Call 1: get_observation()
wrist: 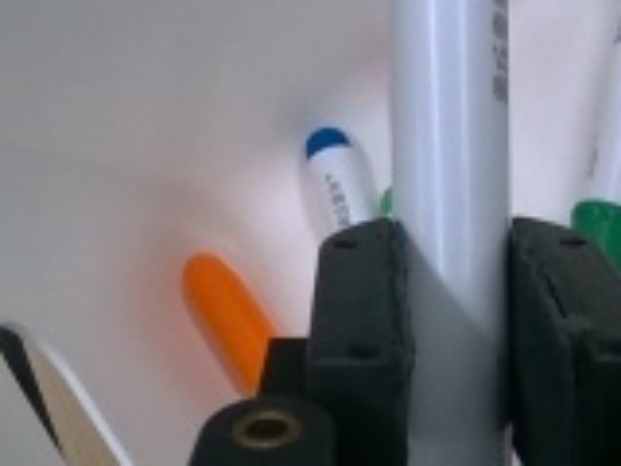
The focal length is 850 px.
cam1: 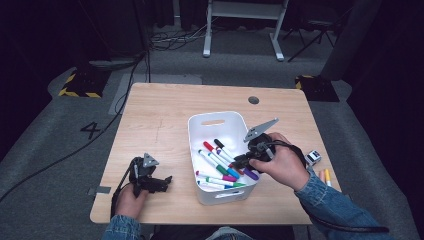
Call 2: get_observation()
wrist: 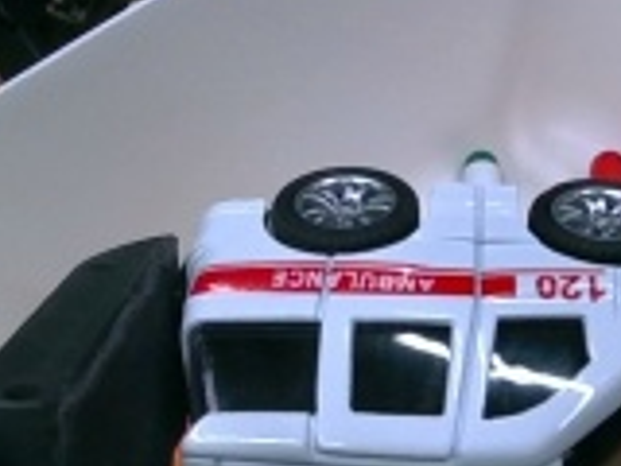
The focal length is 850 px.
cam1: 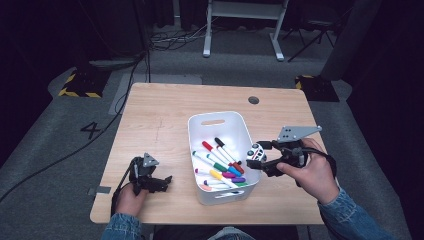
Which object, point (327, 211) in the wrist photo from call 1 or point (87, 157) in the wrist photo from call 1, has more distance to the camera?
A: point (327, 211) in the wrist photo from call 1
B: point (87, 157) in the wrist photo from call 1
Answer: A: point (327, 211) in the wrist photo from call 1
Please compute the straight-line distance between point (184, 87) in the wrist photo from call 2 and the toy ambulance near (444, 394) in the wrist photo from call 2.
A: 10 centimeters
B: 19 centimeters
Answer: B: 19 centimeters
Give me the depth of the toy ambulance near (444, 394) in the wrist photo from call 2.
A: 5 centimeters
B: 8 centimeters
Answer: B: 8 centimeters
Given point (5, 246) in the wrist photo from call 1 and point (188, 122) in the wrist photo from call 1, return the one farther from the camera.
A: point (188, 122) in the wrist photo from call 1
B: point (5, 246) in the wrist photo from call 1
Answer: A: point (188, 122) in the wrist photo from call 1
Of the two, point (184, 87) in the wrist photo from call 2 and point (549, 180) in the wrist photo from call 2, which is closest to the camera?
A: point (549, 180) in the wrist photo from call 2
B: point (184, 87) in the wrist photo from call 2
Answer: B: point (184, 87) in the wrist photo from call 2
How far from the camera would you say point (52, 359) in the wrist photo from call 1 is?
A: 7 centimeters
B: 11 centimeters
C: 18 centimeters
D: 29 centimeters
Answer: C: 18 centimeters
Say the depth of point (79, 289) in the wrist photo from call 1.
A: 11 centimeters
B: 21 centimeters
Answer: B: 21 centimeters
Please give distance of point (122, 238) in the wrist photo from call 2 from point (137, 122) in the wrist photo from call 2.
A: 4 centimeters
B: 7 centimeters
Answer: A: 4 centimeters
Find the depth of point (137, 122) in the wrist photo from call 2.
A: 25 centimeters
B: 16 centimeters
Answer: A: 25 centimeters
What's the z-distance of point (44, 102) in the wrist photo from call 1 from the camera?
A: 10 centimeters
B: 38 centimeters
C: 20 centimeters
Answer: C: 20 centimeters
